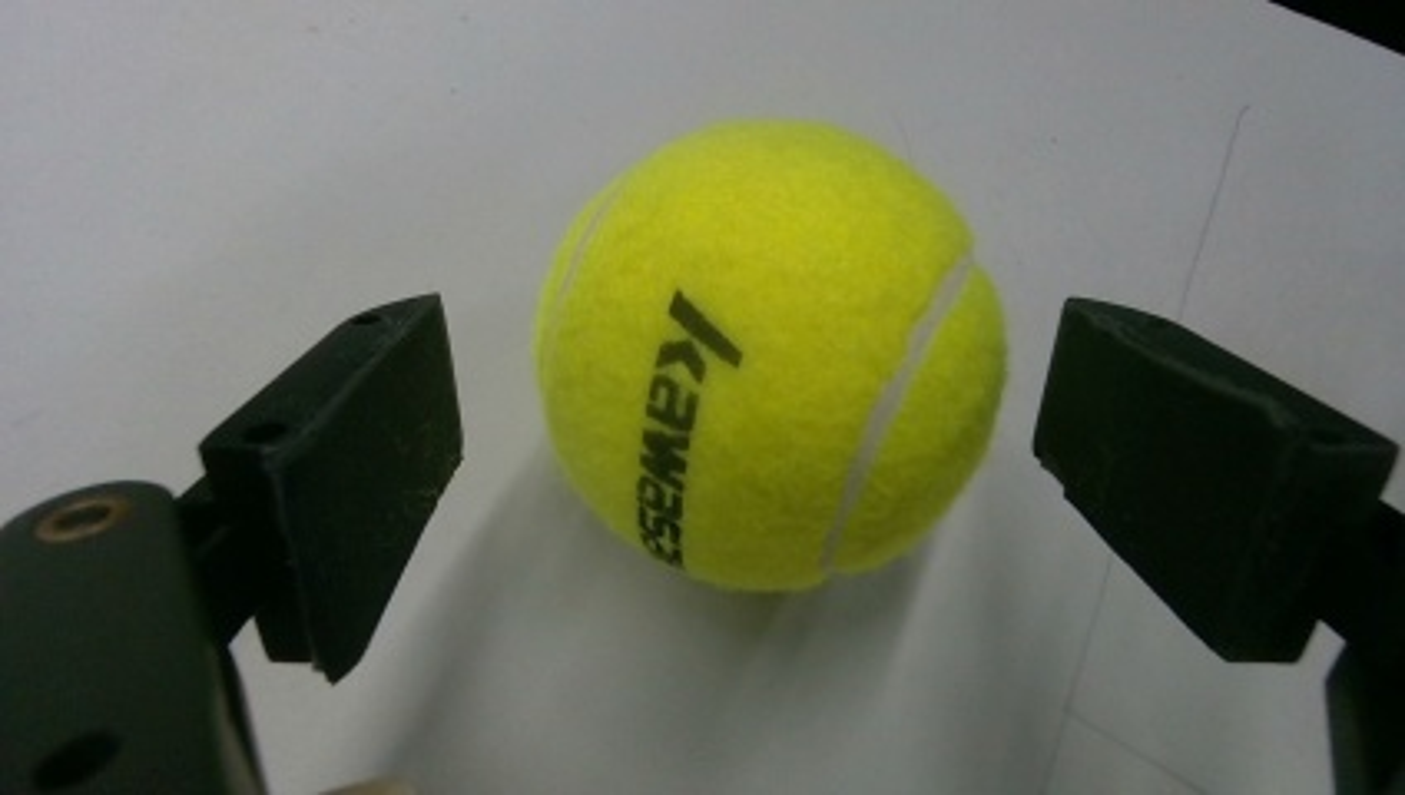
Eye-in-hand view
I'm curious how wide the yellow-green tennis ball at [773, 329] is. 5.8 cm.
